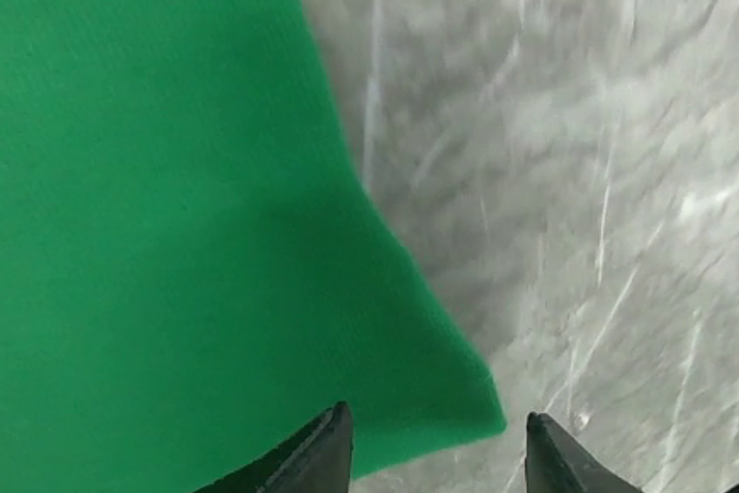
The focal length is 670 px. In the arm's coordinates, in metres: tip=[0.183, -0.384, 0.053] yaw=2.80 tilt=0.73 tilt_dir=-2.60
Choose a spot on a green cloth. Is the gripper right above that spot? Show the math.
Green cloth: at (165, 272)
Spot straight below the gripper: (373, 370)
Gap right in the picture: about -0.047 m
Gap up in the picture: about 0.032 m
Picture right, in the arm's axes = (cos(yaw), sin(yaw)) = (cos(2.80), sin(2.80)) = (-0.942, 0.335)
Picture up, in the arm's axes = (-sin(yaw), cos(yaw)) = (-0.335, -0.942)
Move = gap right * picture right + gap up * picture up = -0.047 * (-0.942, 0.335) + 0.032 * (-0.335, -0.942) = (0.034, -0.046) m
New position = tip + move = (0.183, -0.384) + (0.034, -0.046) = (0.217, -0.430) m
Distance to move = sqrt(0.034^2 + (-0.046)^2) = 0.057 m
Lined up (within 0.02 m)? 0.057 >= 0.02, so no
